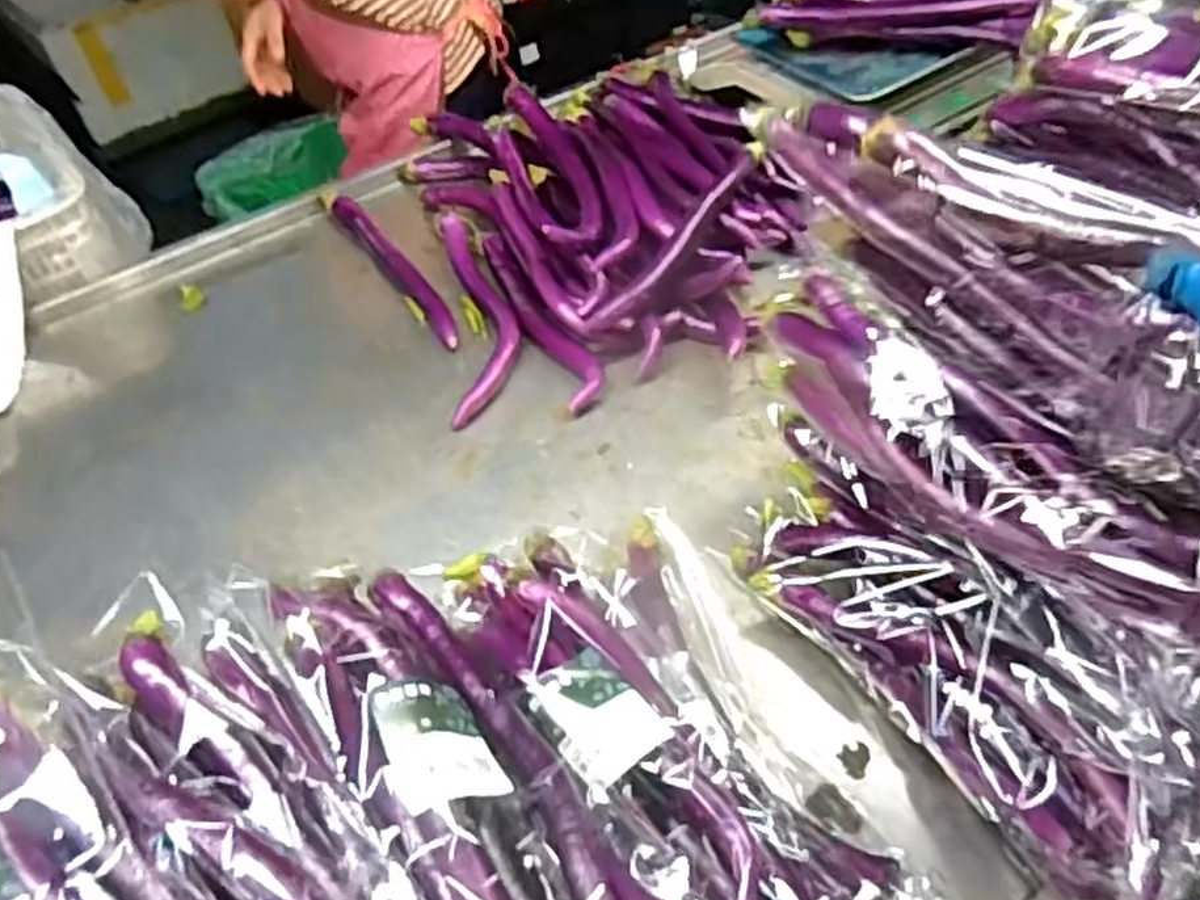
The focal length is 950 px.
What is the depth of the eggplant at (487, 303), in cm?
101.2
